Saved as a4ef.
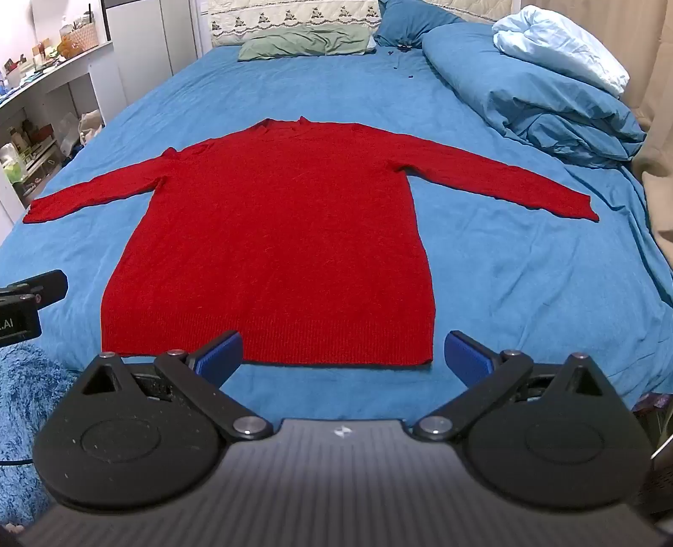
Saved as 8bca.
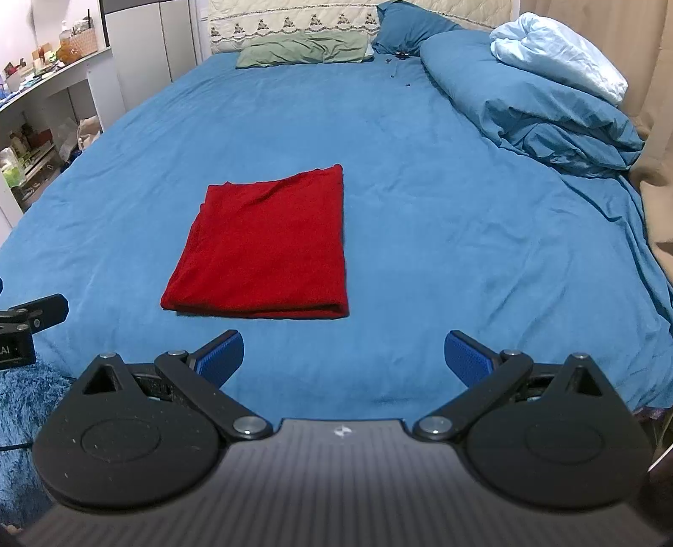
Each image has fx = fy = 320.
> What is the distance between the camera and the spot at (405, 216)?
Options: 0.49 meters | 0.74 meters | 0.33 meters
0.49 meters
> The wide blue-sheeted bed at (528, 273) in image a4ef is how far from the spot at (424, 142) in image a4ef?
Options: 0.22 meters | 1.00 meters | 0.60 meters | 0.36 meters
0.36 meters
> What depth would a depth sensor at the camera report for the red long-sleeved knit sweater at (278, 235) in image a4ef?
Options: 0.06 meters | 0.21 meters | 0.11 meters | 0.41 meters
0.41 meters
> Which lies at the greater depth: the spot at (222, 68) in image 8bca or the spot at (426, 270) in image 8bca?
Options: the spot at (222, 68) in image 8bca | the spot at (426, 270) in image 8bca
the spot at (222, 68) in image 8bca
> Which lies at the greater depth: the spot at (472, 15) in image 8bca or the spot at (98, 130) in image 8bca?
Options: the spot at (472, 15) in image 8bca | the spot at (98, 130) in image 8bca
the spot at (472, 15) in image 8bca
